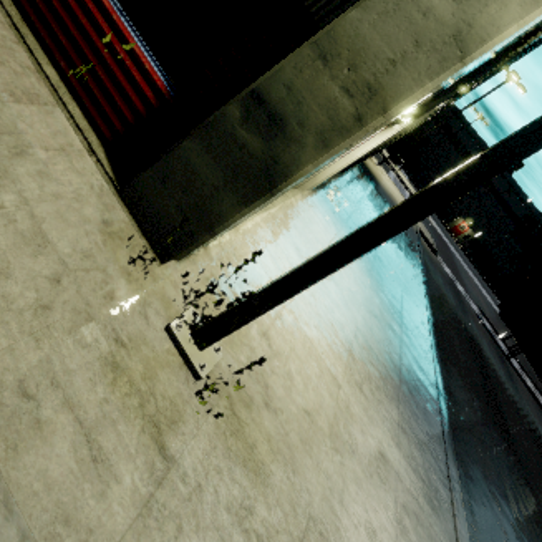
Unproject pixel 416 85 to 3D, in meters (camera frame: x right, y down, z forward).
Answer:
(1.22, -1.60, 4.49)

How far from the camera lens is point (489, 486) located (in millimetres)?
12900

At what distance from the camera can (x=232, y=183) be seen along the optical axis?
506 cm

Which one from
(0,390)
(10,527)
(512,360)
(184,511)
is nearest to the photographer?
(10,527)

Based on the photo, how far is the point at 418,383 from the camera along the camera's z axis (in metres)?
11.4

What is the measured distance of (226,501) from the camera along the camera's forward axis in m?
4.26

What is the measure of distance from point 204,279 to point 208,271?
20cm

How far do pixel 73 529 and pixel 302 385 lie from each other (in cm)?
382

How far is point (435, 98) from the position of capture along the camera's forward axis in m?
11.8

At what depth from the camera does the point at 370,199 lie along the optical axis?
22.5m

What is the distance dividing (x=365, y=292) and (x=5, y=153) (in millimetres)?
9151

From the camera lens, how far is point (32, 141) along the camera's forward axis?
13.9 feet

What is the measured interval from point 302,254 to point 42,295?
6.34 m

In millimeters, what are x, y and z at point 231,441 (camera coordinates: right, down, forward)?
(-363, 1342, 4695)

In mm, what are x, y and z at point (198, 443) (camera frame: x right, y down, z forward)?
(-582, 1251, 4287)

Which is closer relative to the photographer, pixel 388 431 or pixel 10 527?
pixel 10 527

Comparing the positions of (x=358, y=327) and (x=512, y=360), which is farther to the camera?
(x=512, y=360)

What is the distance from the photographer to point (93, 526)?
10.2 ft

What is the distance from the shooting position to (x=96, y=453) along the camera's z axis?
11.0ft

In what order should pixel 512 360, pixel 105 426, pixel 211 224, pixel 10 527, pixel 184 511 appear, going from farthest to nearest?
1. pixel 512 360
2. pixel 211 224
3. pixel 184 511
4. pixel 105 426
5. pixel 10 527

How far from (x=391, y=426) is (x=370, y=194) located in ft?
53.3

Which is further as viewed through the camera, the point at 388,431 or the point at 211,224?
the point at 388,431

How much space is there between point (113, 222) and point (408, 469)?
5.56m
